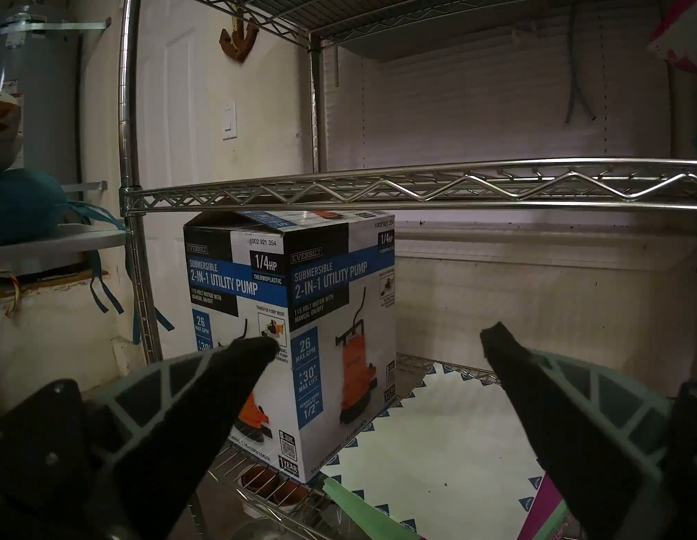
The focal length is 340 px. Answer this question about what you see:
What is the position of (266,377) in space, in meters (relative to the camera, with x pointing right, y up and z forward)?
(-0.102, -0.131, 0.416)

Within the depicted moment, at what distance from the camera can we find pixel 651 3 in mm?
445

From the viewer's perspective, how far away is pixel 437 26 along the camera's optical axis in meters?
0.636

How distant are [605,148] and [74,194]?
225.0 cm

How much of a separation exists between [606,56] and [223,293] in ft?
2.666

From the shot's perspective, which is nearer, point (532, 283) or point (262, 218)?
point (262, 218)

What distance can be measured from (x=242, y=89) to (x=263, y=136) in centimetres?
17.9

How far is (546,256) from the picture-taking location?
64.3 cm

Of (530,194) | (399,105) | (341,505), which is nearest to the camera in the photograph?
(530,194)

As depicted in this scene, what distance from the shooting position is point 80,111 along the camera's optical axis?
1.709 metres

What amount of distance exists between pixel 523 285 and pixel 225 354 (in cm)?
71.1

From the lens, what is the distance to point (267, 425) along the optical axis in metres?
0.439

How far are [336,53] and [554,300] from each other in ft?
2.771

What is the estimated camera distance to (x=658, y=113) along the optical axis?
505 mm

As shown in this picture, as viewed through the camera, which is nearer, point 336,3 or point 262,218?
point 262,218

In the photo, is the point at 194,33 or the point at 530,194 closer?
the point at 530,194

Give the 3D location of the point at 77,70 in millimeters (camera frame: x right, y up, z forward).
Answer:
(-1574, 1115, 1630)

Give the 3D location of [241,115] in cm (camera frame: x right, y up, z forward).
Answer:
(-33.6, 47.4, 101.1)

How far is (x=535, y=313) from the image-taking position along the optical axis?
2.210 feet

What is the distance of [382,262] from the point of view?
0.523 m

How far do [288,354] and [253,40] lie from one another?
968mm

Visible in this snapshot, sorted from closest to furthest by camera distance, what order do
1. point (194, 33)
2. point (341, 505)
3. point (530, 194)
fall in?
1. point (530, 194)
2. point (341, 505)
3. point (194, 33)

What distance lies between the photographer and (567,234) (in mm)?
614
